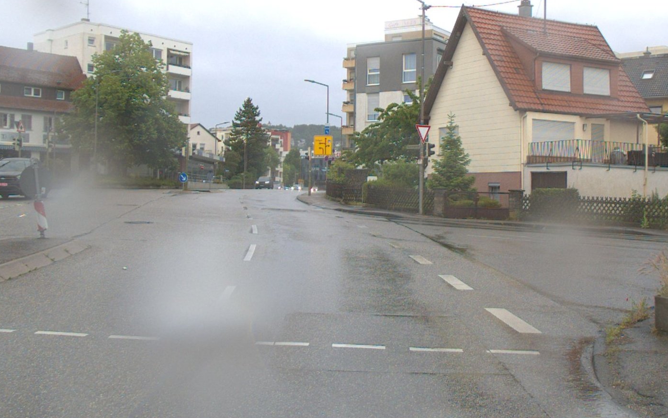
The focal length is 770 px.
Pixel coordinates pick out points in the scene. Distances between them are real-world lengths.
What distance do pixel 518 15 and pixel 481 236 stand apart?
19421 millimetres

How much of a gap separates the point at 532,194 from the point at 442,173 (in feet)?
15.4

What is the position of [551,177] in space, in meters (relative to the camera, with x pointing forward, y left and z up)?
(30.97, -8.83, 1.23)

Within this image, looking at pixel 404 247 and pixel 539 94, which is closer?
pixel 404 247

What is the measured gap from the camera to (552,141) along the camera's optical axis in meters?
32.9

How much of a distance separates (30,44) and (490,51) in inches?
2421

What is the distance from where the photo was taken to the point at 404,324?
816 cm

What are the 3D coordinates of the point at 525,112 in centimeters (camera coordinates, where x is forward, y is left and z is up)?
(3228, -813, 389)

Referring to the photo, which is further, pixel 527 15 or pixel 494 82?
pixel 527 15

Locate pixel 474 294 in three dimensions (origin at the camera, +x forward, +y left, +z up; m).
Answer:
(10.44, -1.91, -1.10)

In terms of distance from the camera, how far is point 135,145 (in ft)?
249

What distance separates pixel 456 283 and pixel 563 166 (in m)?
20.4

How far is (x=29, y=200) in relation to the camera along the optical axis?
14444 millimetres

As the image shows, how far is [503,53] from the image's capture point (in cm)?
3402

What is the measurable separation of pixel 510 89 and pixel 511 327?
25.7 meters

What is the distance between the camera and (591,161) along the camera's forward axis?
110 feet

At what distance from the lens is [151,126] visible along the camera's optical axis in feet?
238

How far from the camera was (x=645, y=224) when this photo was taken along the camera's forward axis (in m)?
25.1

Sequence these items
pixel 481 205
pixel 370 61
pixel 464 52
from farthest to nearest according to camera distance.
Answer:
pixel 370 61 > pixel 464 52 > pixel 481 205

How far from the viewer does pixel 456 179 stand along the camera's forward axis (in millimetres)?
31645

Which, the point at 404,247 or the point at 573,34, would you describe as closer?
the point at 404,247

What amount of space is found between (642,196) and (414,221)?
35.1 ft

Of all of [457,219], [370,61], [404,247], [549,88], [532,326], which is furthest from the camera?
[370,61]
